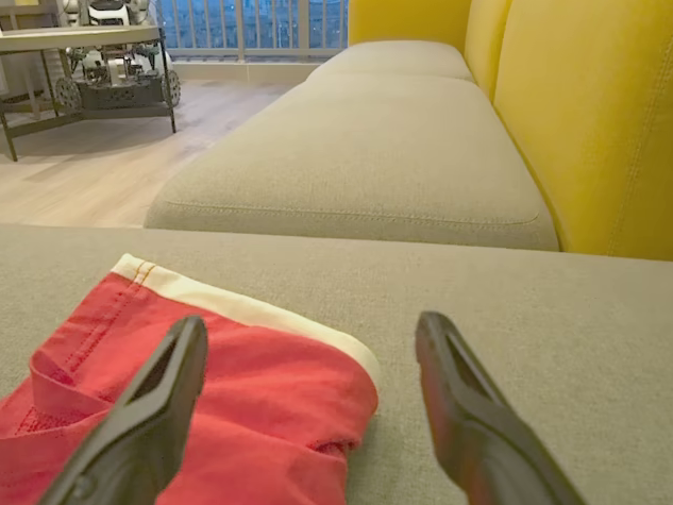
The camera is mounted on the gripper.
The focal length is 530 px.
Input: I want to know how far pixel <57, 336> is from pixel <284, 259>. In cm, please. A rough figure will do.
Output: 22 cm
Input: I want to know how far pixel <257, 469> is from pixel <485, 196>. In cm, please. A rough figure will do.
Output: 56 cm
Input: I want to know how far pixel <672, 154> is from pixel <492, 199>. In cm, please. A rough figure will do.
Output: 20 cm
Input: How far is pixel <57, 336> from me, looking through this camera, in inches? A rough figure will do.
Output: 9 in
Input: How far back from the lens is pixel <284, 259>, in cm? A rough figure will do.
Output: 44 cm
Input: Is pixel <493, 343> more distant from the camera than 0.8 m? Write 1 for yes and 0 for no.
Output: 0
